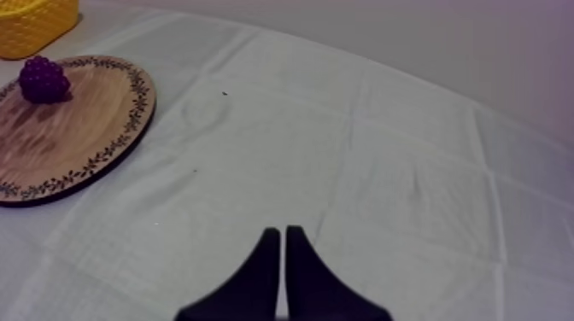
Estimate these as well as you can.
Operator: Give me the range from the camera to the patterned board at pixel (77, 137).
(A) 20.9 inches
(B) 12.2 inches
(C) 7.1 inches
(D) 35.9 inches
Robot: (B)
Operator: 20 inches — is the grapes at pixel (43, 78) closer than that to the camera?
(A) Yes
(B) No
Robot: (A)
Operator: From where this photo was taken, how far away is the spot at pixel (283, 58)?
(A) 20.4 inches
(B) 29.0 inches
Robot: (A)
